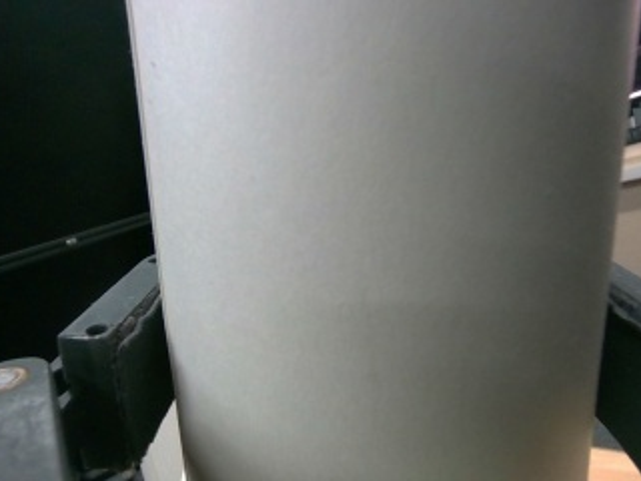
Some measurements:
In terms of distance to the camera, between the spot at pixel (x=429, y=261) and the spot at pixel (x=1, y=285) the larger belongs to the spot at pixel (x=1, y=285).
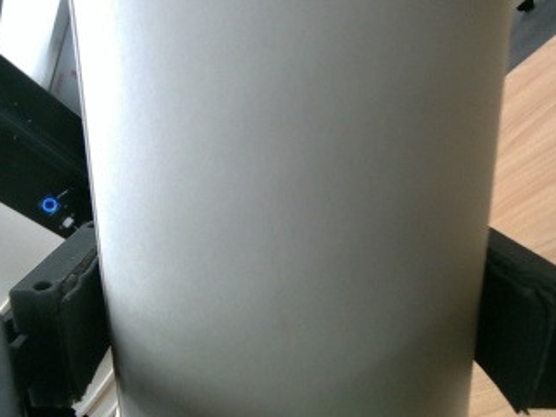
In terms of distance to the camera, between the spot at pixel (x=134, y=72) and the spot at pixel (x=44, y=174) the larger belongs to the spot at pixel (x=44, y=174).
